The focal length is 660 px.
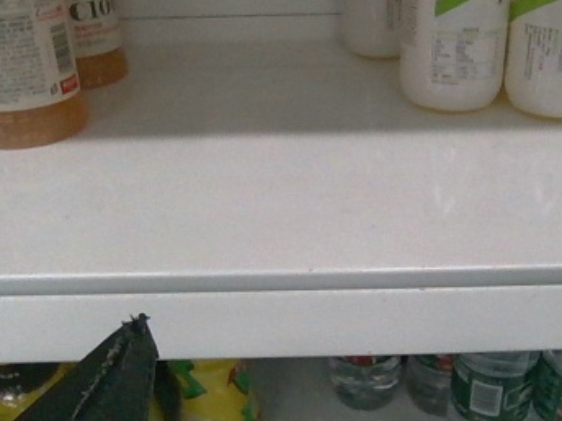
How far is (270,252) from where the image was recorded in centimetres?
28.1

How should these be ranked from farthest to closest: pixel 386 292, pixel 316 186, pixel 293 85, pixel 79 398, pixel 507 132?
pixel 293 85, pixel 507 132, pixel 316 186, pixel 386 292, pixel 79 398

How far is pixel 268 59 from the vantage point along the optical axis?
0.510 meters

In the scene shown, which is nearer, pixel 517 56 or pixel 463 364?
pixel 517 56

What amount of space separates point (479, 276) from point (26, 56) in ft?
0.854

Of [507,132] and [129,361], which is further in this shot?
[507,132]

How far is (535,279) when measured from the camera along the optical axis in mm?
260

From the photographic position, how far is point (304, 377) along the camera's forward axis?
0.623 metres

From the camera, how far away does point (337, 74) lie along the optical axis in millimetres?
476

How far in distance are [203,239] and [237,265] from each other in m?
0.027

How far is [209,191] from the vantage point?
331 mm

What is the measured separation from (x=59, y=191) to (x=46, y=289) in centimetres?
7.7

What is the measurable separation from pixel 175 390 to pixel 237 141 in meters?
0.264

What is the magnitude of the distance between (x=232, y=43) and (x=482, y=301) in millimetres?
363

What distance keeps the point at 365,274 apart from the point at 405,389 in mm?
370

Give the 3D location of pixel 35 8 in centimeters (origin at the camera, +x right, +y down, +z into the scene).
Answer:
(-12.7, -10.5, 35.8)

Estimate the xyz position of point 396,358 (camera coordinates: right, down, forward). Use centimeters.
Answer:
(10.0, 12.9, 56.4)

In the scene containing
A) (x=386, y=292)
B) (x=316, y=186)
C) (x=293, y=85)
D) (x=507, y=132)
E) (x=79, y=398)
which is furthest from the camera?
(x=293, y=85)

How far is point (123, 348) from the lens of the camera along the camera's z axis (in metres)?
0.092

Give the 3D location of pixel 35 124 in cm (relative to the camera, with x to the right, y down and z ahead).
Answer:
(-13.5, -4.7, 38.1)

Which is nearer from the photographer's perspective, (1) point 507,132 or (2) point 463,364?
(1) point 507,132

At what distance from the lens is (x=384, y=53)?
1.614 feet

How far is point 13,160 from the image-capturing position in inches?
14.76
